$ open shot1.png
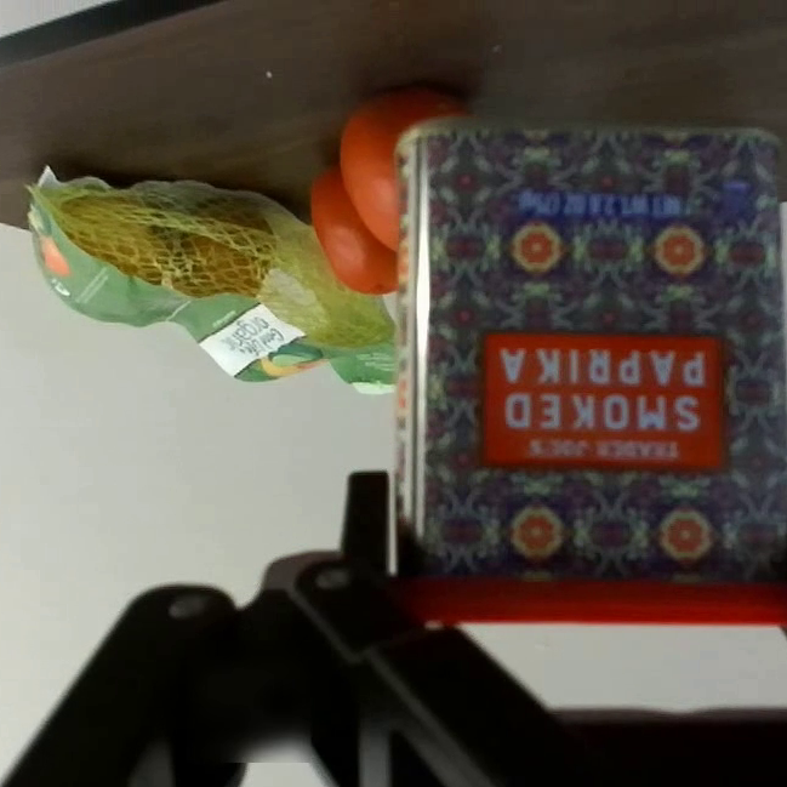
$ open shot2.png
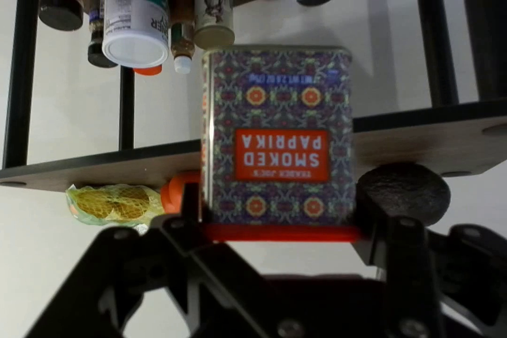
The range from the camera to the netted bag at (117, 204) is 50 centimetres.
